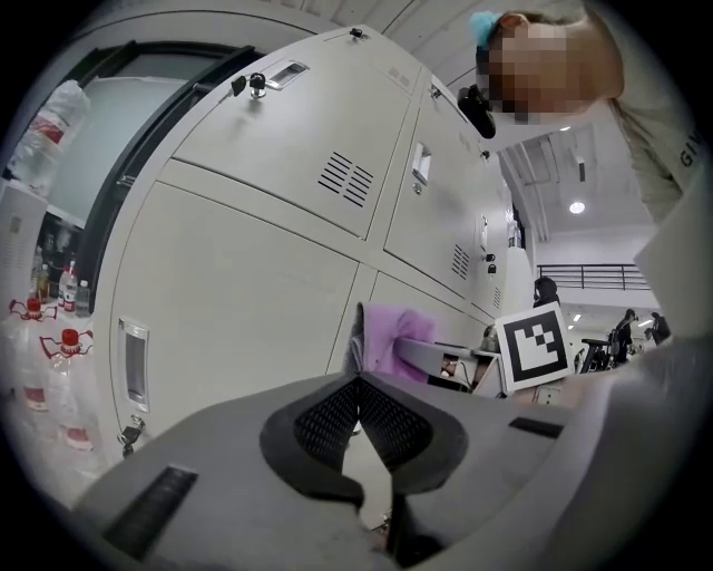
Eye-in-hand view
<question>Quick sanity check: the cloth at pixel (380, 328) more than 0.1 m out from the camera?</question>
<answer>yes</answer>
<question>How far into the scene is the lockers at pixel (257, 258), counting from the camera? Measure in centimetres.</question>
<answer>15.6 cm</answer>
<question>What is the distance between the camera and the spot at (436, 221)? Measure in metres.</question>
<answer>0.294 m</answer>
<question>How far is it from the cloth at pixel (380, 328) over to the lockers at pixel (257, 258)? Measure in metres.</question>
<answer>0.164 m</answer>
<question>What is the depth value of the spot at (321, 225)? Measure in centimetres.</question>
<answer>18.8 cm</answer>
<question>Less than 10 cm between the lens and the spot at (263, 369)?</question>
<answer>no</answer>
